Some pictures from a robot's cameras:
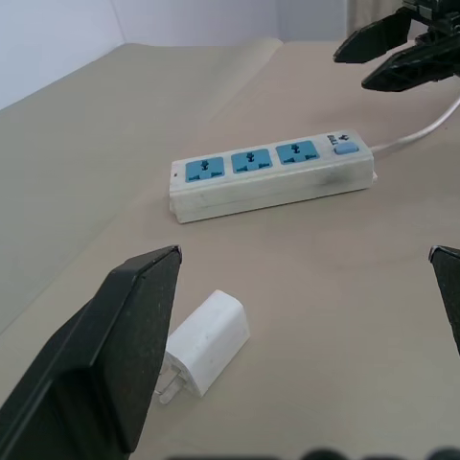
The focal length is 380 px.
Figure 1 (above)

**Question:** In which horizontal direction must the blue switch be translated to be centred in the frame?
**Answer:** Left.

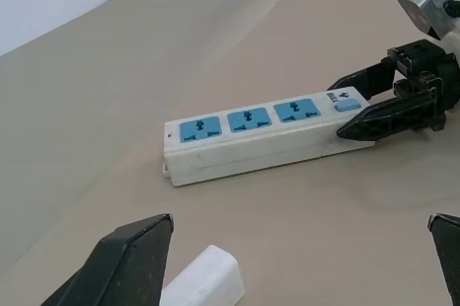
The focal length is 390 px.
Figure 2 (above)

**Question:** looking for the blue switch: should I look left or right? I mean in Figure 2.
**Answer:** Right.

